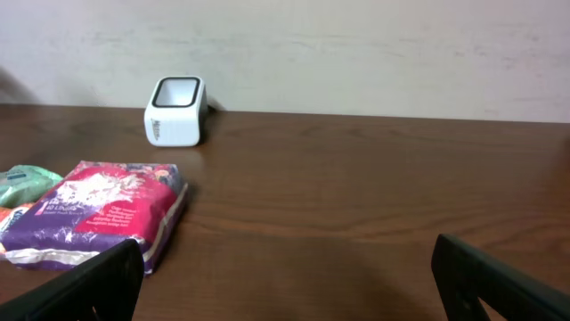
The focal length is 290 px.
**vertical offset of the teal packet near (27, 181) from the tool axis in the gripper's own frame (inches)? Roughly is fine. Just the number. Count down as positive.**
4

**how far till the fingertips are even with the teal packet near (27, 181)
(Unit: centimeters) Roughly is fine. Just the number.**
22

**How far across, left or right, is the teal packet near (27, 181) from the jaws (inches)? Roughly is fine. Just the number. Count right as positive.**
-12

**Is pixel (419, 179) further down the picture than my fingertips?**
no

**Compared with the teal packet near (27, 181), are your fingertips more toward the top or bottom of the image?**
bottom

